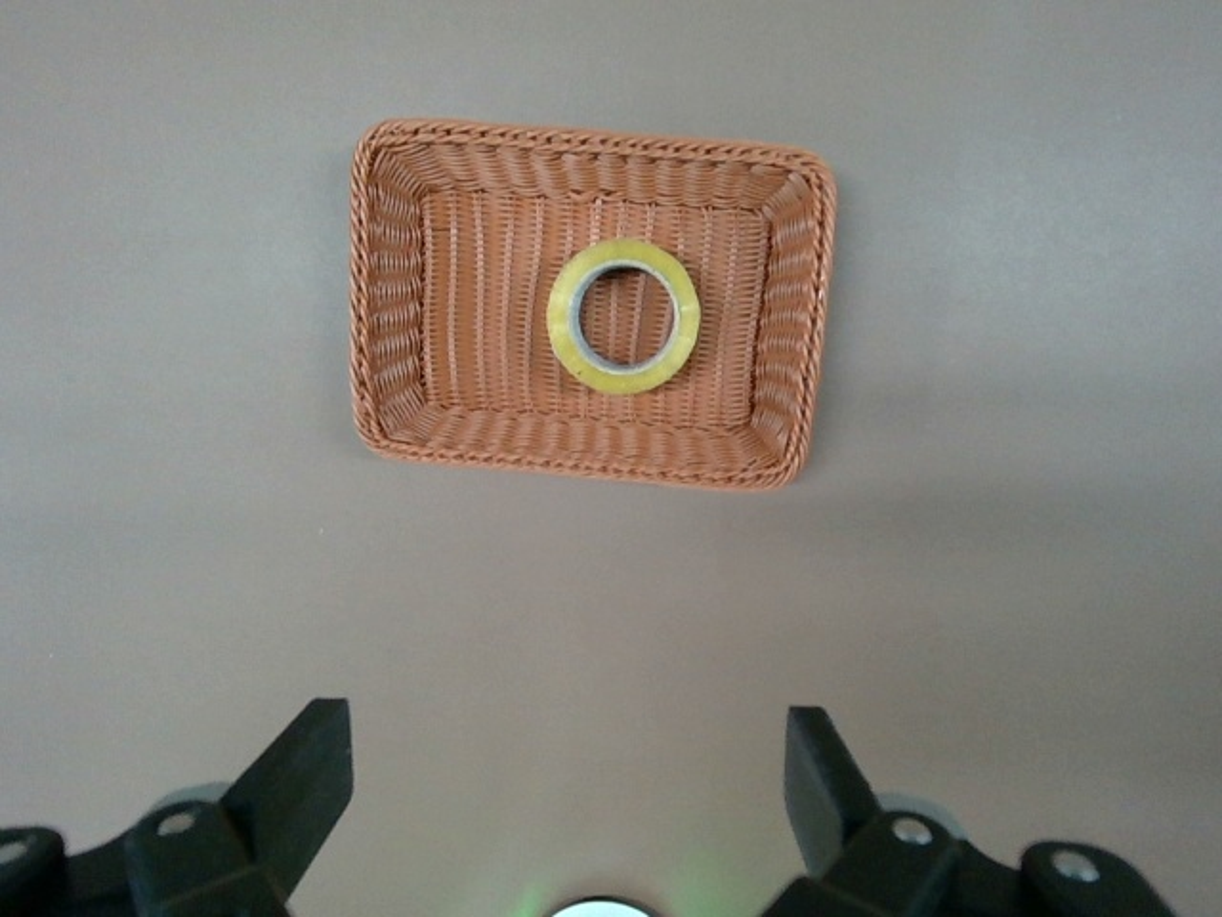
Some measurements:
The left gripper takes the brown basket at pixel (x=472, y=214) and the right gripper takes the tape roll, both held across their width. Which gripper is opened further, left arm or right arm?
left arm
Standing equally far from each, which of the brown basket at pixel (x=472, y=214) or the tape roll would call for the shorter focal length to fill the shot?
the brown basket
